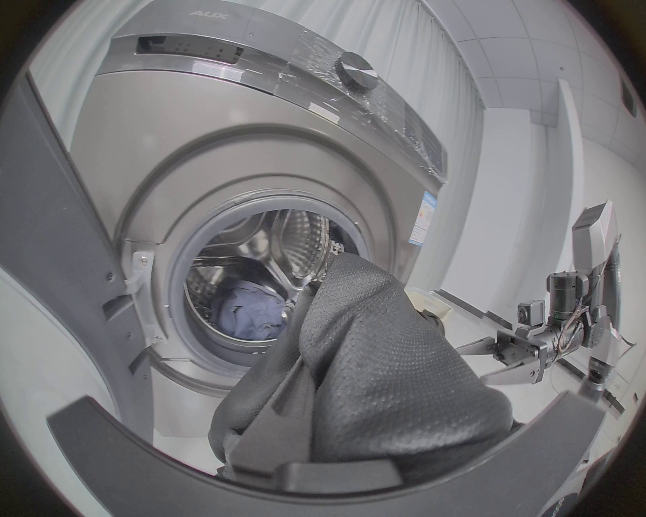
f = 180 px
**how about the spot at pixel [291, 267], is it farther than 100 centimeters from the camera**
no

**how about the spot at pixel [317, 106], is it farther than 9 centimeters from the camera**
yes

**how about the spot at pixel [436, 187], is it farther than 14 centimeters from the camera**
yes

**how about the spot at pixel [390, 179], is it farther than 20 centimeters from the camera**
yes

